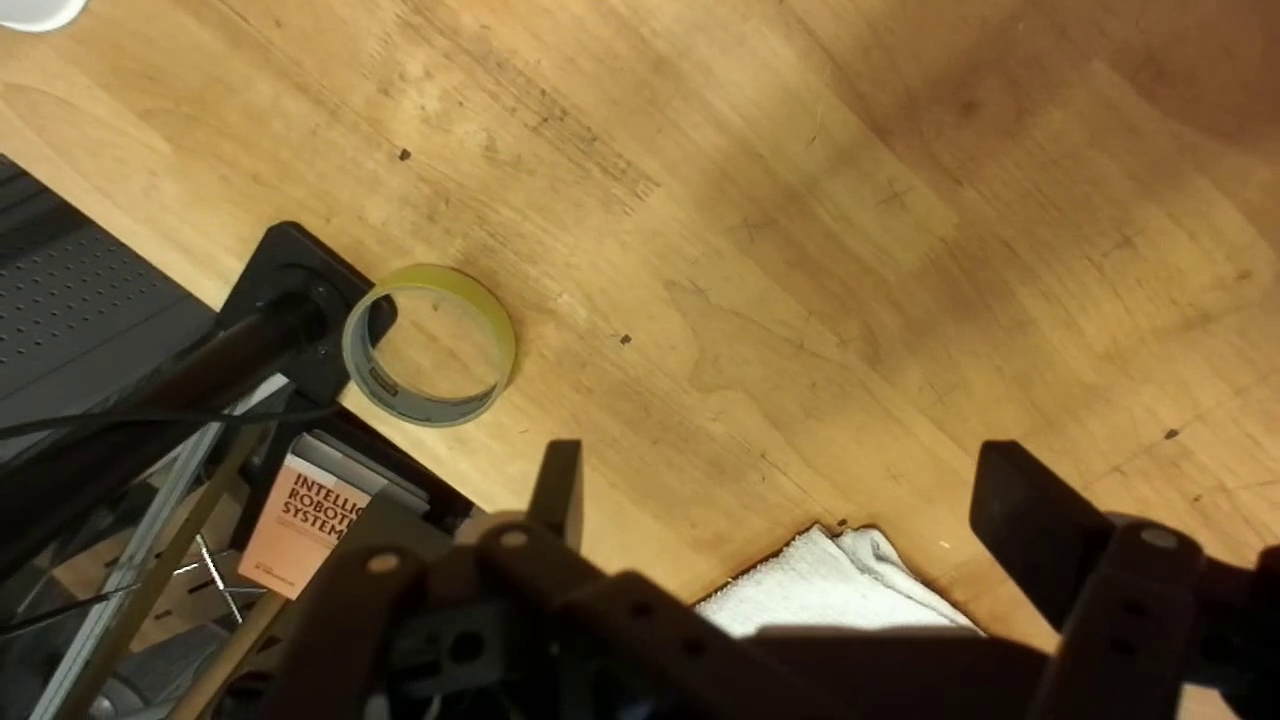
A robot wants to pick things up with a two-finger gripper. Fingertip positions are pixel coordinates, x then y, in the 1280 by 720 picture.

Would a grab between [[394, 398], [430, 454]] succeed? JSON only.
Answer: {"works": false, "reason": "finger_hits_object"}

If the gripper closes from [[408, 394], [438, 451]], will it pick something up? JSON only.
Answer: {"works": false, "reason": "finger_hits_object"}

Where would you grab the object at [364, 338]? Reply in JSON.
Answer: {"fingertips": [[469, 377], [515, 411]]}

